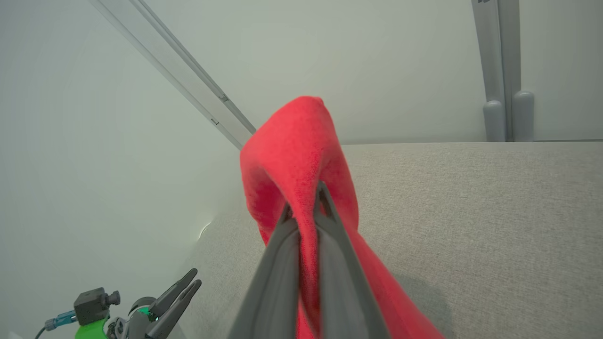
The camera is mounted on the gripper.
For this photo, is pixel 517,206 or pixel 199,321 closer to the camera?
pixel 517,206
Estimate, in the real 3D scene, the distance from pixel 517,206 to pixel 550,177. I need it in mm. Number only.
52
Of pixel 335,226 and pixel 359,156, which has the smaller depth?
pixel 335,226
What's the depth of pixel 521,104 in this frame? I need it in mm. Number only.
481
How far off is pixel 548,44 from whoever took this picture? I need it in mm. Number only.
384
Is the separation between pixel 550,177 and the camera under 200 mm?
Nope
